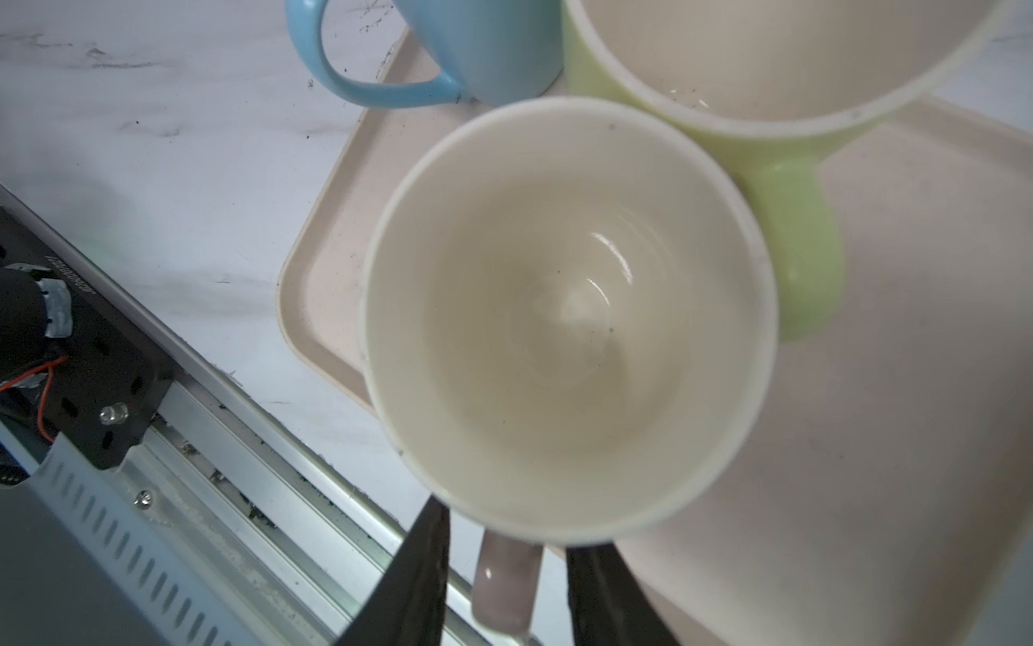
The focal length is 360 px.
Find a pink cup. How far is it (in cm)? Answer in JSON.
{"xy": [563, 313], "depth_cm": 14.8}
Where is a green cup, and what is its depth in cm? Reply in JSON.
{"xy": [805, 251], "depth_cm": 7.4}
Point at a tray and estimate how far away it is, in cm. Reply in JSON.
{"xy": [894, 448], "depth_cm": 14.4}
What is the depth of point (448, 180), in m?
0.082
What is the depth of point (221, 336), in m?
0.209
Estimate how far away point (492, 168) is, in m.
0.086
